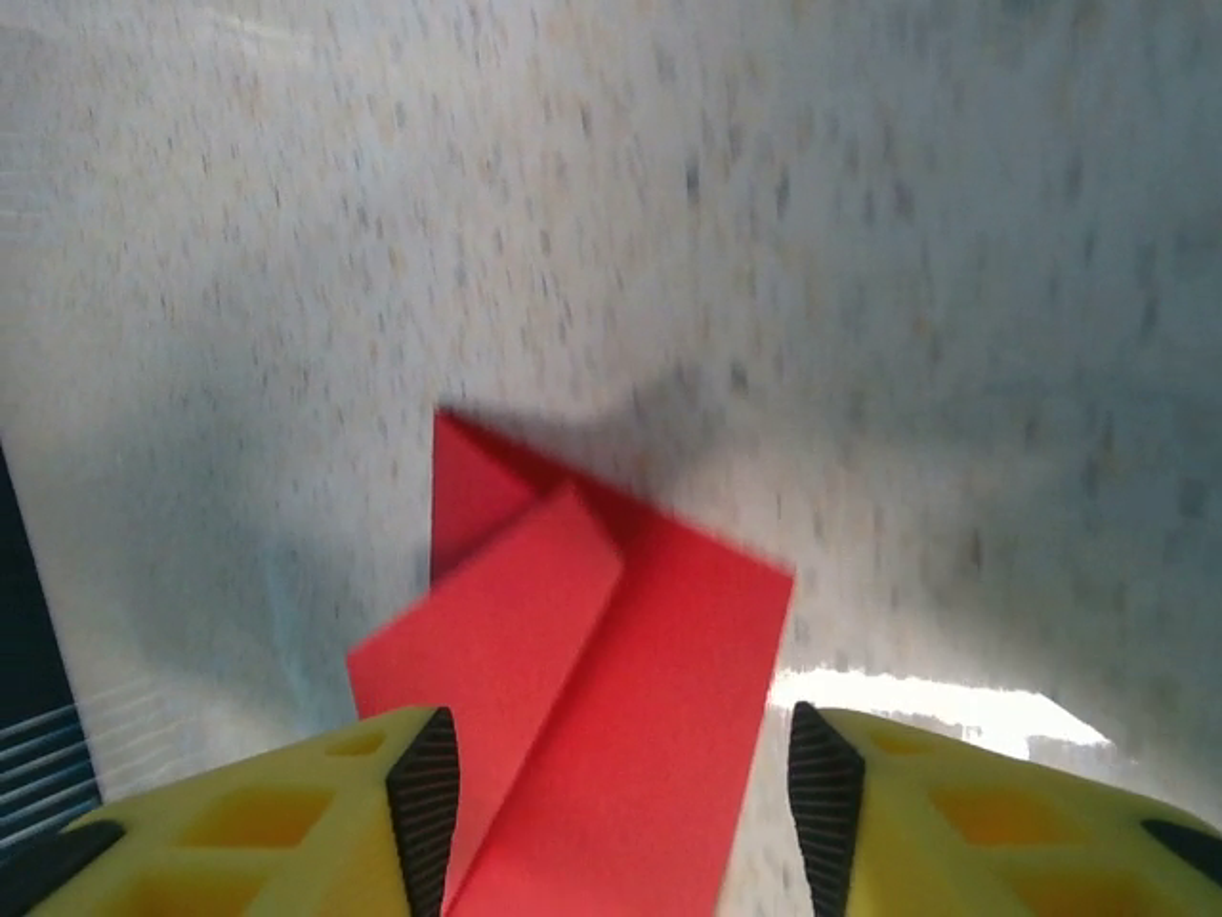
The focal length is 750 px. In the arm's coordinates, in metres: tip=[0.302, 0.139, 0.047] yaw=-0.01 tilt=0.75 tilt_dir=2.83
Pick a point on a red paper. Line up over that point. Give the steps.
Red paper: pixel (617, 816)
Where the gripper would land: (790, 629)
Gap right in the image ≈ -0.039 m
Gap up in the image ≈ -0.058 m
Image right, in the arm's axes = (cos(yaw), sin(yaw)) = (cos(-0.01), sin(-0.01)) = (1.000, -0.010)
Image up, in the arm's axes = (-sin(yaw), cos(yaw)) = (0.010, 1.000)
Move = gap right × image right + gap up × image up = -0.039 × (1.000, -0.010) + (-0.058) × (0.010, 1.000) = (-0.040, -0.058) m
Goal = tip + move = (0.302, 0.139) + (-0.040, -0.058) = (0.262, 0.081) m
Length of the move = √((-0.040)² + (-0.058)²) = 0.070 m
Lined up before moving (within 0.02 m)? 0.070 ≥ 0.02, so no
